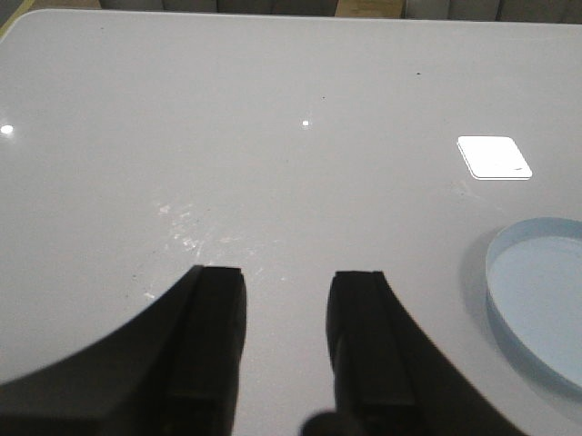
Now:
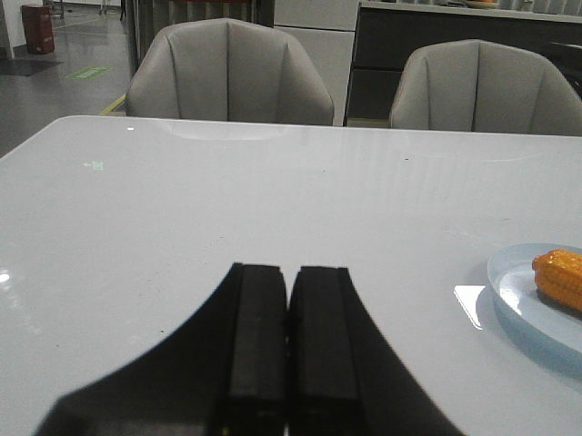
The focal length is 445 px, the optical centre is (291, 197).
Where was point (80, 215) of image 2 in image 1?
[59, 177]
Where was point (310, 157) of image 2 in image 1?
[309, 74]
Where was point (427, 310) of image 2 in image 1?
[418, 304]
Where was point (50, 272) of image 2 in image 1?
[35, 262]
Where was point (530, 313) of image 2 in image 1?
[521, 307]
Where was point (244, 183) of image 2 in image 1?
[234, 119]
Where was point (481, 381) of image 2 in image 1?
hidden
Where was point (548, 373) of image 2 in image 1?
[527, 384]
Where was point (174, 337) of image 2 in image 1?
on the gripper
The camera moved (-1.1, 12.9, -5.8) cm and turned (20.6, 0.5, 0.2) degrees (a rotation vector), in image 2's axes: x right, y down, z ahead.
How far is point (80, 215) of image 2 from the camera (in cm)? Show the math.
Match in image 1: (59, 177)
Lens distortion: small
Corrected for the turn = (59, 177) rotated by (-20.6, -0.5, -0.2) degrees = (42, 343)
Parallax in y = 343 − 215 = 128 px
Pixels from centre = 343 − 197 = 146 px
Depth = (focal length × move down − pixels from centre × move ahead) / parallax = (445 × 12.9 − 146 × (-5.8)) / 128 = (5740.5 − (-846.8)) / 128 = 6587.3 / 128 = 51.5 cm
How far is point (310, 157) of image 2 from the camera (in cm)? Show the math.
Match in image 1: (309, 74)
Lens distortion: small
Corrected for the turn = (309, 74) rotated by (-20.6, -0.5, -0.2) degrees = (304, 237)
Parallax in y = 237 − 157 = 80 px
Pixels from centre = 237 − 197 = 40 px
Depth = (focal length × move down − pixels from centre × move ahead) / parallax = (445 × 12.9 − 40 × (-5.8)) / 80 = (5740.5 − (-232)) / 80 = 5972.5 / 80 = 74.7 cm
